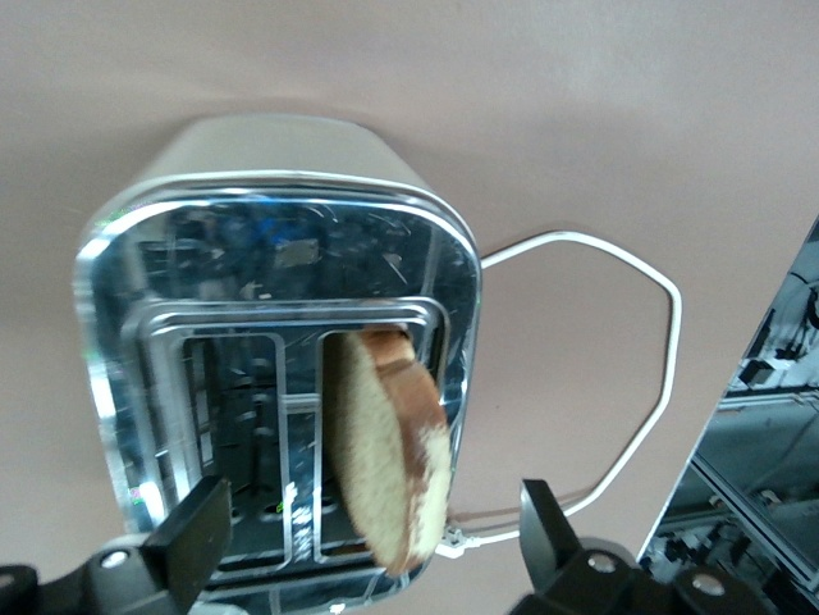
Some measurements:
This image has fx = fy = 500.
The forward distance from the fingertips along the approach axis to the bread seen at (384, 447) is 2.6 cm.
